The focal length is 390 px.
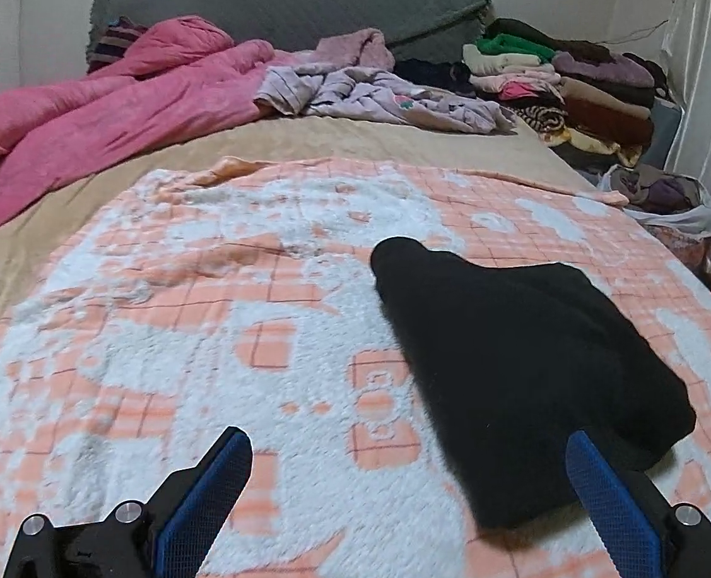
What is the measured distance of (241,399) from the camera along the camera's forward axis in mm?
262

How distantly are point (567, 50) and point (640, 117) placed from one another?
19.03 inches

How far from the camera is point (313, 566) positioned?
17.1 cm

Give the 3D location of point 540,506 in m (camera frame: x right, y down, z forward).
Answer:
(0.097, 0.116, 0.167)

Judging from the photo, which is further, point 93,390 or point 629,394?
point 93,390

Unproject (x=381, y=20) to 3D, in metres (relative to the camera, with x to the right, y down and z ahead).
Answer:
(0.080, -1.372, 1.635)

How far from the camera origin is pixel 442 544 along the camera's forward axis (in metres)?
0.18

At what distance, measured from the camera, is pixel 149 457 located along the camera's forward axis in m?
0.22

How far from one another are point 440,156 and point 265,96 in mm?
475

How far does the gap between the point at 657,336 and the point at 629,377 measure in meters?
0.19

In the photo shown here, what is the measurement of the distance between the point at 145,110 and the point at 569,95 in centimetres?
164.3

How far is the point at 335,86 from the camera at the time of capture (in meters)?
0.97

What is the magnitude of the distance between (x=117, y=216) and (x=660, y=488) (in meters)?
0.68

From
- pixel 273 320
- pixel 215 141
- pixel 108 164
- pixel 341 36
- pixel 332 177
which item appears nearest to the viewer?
pixel 273 320

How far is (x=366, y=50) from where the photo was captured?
58.69 inches

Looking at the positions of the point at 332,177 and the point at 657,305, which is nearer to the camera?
the point at 657,305

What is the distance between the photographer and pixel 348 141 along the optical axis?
77.1 centimetres

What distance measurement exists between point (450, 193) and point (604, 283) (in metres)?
0.28

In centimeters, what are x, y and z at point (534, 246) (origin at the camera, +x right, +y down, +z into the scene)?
(23.4, -6.0, 47.5)

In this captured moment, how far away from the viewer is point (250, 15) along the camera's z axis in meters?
1.55

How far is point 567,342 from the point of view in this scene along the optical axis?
242 millimetres

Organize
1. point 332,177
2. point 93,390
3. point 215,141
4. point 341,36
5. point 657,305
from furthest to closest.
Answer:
1. point 341,36
2. point 215,141
3. point 332,177
4. point 657,305
5. point 93,390

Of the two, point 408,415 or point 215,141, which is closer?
point 408,415
